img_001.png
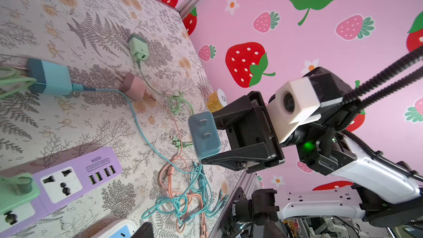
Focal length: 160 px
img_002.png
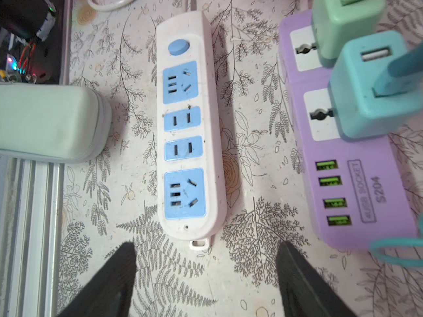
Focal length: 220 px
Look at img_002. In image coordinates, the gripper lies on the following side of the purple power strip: left.
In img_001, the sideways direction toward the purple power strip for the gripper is left.
